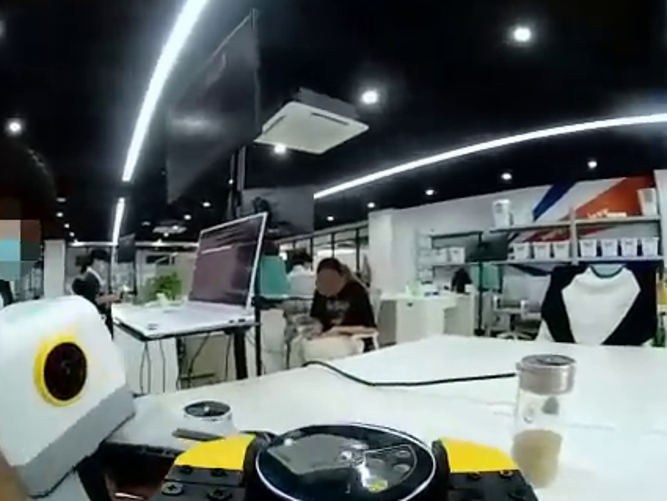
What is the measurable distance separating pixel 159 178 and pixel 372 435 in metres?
5.445

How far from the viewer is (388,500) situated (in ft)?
0.209

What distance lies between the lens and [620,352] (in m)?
0.603

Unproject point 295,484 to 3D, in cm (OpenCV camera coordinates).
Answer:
(-1.1, 6.2, 7.2)

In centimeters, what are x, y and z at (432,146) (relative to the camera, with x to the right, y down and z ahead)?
(136.6, -148.9, 437.2)

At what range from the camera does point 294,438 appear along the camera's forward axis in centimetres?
9.6

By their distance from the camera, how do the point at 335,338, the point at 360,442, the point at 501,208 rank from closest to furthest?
the point at 360,442, the point at 335,338, the point at 501,208

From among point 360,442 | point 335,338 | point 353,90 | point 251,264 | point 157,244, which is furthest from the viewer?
point 157,244

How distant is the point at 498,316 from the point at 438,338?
379.2cm

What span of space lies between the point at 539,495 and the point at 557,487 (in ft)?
0.079

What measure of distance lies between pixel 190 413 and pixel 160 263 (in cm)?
609.3

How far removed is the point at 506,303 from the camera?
169.51 inches

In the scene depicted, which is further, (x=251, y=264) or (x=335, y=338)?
(x=335, y=338)

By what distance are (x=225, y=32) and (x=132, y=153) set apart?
200.7 cm

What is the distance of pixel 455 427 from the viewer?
0.369 meters

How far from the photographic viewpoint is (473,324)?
3.920m

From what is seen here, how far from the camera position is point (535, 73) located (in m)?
2.481

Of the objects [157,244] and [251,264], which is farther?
[157,244]

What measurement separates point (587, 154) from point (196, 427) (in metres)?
5.612

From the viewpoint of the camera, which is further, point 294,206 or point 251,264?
point 294,206

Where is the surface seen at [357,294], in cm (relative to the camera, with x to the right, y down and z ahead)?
(16.4, 30.6, 229.8)

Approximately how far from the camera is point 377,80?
3021 millimetres

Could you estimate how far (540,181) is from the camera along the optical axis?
4.660 meters
